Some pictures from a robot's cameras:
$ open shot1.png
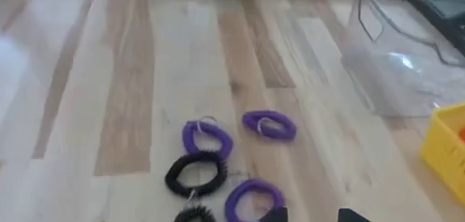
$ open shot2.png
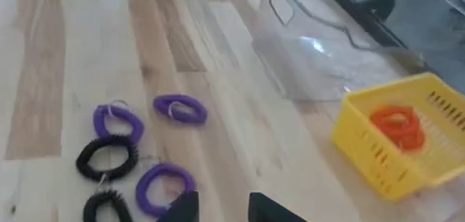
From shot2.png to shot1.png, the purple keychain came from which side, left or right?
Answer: left
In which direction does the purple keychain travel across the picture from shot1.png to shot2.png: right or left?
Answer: left
